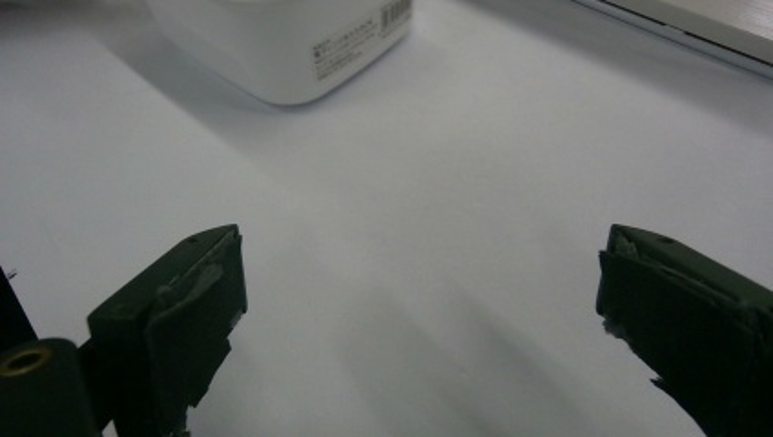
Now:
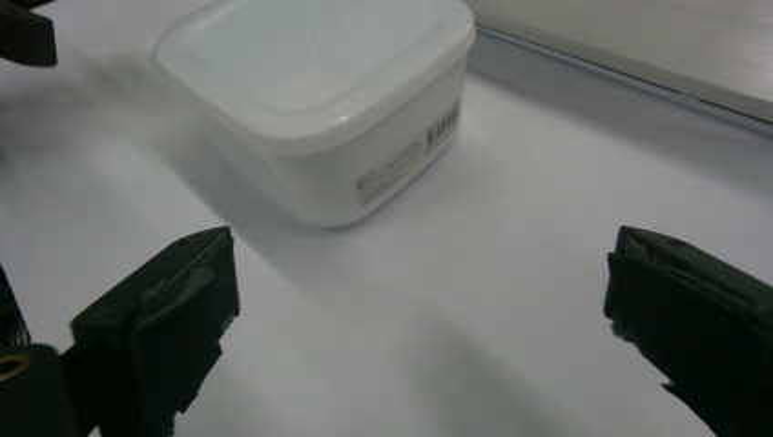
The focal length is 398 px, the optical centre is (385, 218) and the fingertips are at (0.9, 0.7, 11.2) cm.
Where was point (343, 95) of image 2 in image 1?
out of view
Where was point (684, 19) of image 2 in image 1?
out of view
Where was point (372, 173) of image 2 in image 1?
[329, 42]
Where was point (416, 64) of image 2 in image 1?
out of view
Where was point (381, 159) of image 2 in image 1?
[338, 27]
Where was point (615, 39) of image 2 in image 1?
out of view
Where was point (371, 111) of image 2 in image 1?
out of view
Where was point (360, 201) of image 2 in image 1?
[316, 73]
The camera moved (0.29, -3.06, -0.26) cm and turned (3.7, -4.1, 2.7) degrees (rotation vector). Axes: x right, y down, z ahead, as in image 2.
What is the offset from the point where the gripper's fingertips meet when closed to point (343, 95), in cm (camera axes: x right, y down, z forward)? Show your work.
In image 1: out of view, so can't triangulate
Depth by eye ~ 14.0 cm
Right of the camera = (x - centre x) * depth / focal length = (343 - 385) * 14.0 / 398 = -1.5 cm
Down from the camera = (y - centre y) * depth / focal length = (95 - 218) * 14.0 / 398 = -4.3 cm
Offset = (right, down, depth) - fingertips = (-1.5, -4.3, 14.0) - (0.9, 0.7, 11.2) = (-2.4, -5.0, 2.8) cm
Between the fingers? no
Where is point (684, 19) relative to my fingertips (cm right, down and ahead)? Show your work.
In image 1: out of view, so can't triangulate
Depth by eye ~ 23.1 cm
Right of the camera ~ 17.5 cm
Down from the camera ~ -11.7 cm
Offset = (right, down, depth) - fingertips = (17.5, -11.7, 23.1) - (0.9, 0.7, 11.2) = (16.6, -12.4, 11.9) cm
Between the fingers? no
